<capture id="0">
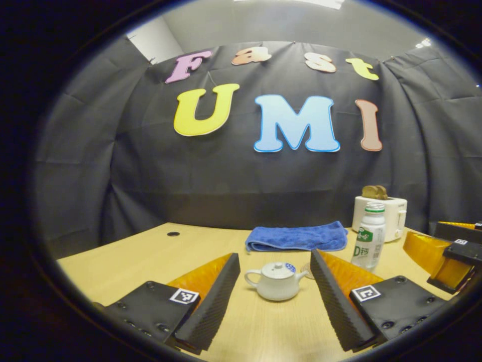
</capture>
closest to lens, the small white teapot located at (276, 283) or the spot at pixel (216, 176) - The small white teapot located at (276, 283)
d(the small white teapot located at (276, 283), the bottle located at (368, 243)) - 18.8 centimetres
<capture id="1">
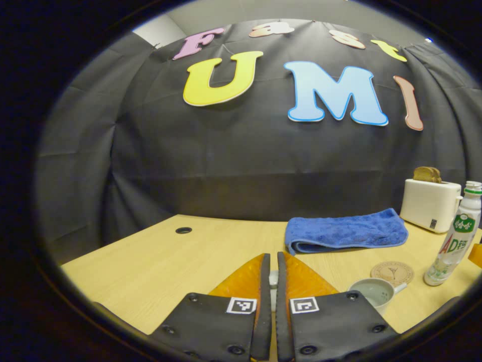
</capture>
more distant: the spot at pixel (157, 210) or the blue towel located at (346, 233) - The spot at pixel (157, 210)
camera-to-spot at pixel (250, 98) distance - 53.3 centimetres
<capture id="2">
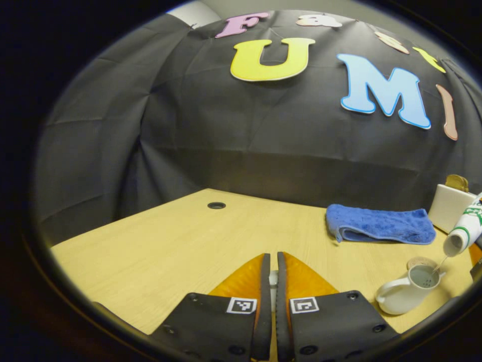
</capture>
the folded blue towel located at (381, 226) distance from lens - 27.7 centimetres
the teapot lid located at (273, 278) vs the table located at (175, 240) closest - The teapot lid
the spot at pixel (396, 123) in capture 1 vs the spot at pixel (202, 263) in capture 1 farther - The spot at pixel (396, 123) in capture 1
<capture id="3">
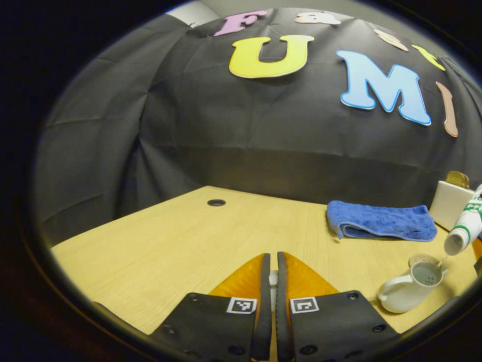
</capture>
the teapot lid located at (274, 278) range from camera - 7.7 centimetres
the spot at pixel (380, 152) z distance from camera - 38.2 centimetres
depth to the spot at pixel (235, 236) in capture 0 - 65.9 centimetres
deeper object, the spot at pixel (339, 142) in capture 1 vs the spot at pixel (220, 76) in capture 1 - The spot at pixel (220, 76) in capture 1
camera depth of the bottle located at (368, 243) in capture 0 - 20.1 centimetres
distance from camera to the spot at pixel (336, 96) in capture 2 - 41.6 centimetres
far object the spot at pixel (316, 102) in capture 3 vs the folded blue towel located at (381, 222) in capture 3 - The spot at pixel (316, 102) in capture 3
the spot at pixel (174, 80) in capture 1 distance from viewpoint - 57.3 centimetres
